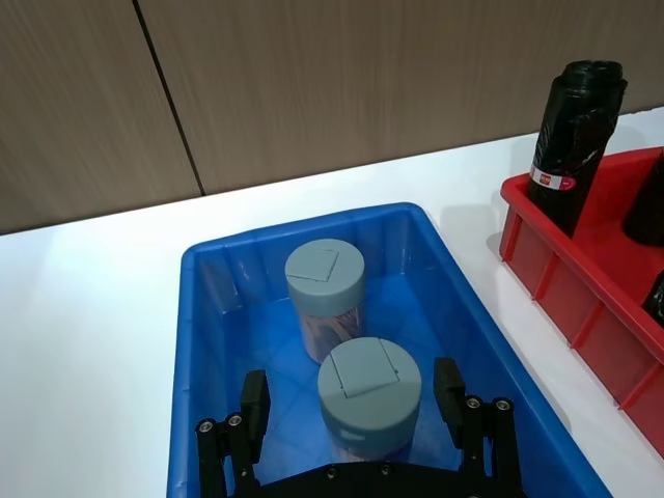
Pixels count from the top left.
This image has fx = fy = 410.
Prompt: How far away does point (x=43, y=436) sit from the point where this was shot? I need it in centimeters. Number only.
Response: 26.9

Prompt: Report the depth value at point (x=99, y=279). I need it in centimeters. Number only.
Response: 37.8

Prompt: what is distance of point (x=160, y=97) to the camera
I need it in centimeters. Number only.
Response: 39.3

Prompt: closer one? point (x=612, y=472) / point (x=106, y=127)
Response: point (x=612, y=472)

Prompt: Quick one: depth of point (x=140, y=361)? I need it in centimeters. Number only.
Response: 30.9

